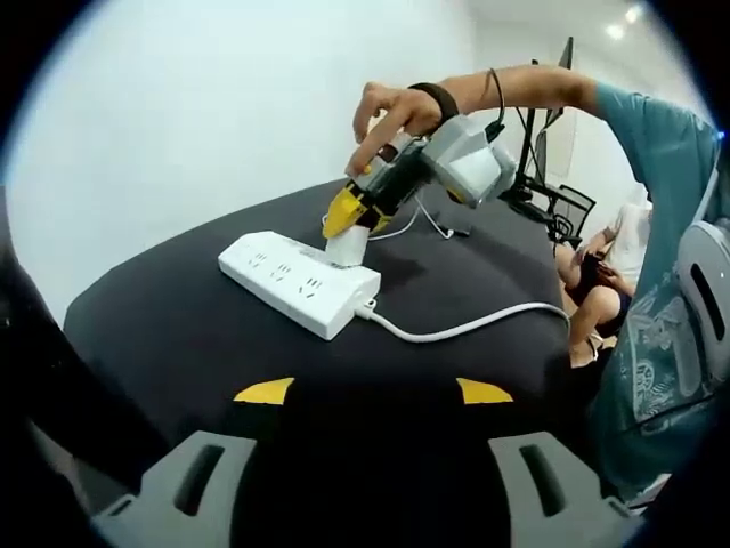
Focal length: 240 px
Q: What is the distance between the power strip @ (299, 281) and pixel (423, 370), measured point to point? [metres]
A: That's roughly 0.150 meters.
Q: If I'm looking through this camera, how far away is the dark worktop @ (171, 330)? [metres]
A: Somewhere near 0.200 meters.
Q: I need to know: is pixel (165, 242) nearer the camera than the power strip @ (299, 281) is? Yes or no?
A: No.
